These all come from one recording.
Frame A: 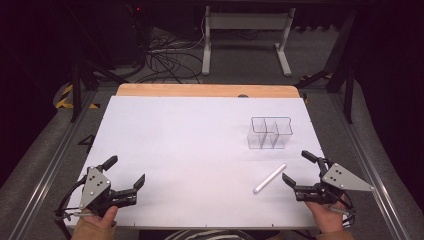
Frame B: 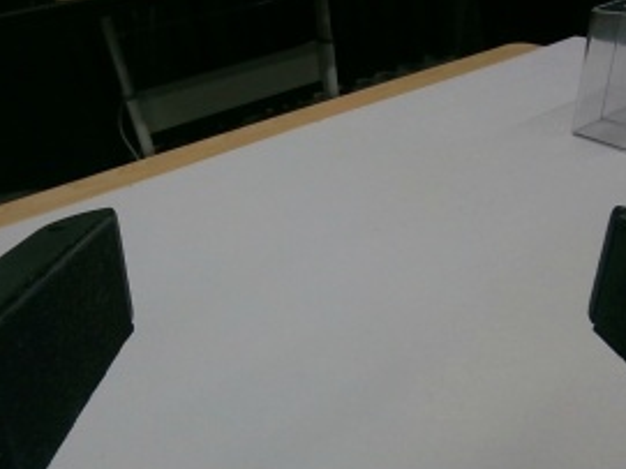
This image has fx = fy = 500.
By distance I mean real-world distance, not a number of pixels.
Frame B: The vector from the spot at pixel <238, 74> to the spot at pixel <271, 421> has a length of one thousand eight hundred four millimetres.
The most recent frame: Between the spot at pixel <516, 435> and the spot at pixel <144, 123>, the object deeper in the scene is the spot at pixel <144, 123>.
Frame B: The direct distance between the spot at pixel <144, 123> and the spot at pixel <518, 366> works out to one thousand seven hundred sixty-four millimetres.
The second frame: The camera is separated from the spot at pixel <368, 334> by two hundred seventy-five millimetres.
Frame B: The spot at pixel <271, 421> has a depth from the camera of two hundred thirty-six millimetres.
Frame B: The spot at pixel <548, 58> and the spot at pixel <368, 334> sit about five hundred twenty-two millimetres from each other.
